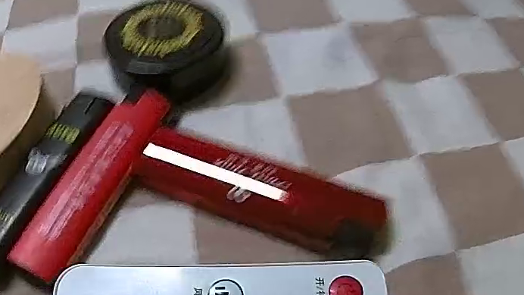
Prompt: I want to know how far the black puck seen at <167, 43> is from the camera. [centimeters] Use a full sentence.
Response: Seen from the camera, the black puck seen at <167, 43> lies at a depth of 16 cm.

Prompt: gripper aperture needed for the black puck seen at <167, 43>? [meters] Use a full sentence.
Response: To grasp the black puck seen at <167, 43>, the gripper must open about 0.04 m.

